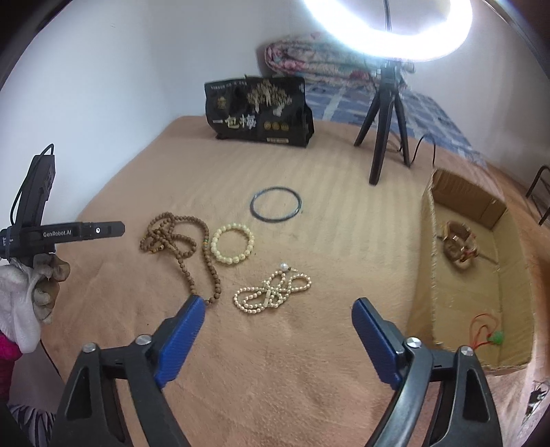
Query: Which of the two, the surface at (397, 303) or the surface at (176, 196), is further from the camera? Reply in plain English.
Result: That's the surface at (176, 196).
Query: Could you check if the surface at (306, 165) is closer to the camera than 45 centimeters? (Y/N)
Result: Y.
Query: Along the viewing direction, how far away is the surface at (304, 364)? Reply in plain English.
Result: Estimated at 16.7 centimeters.
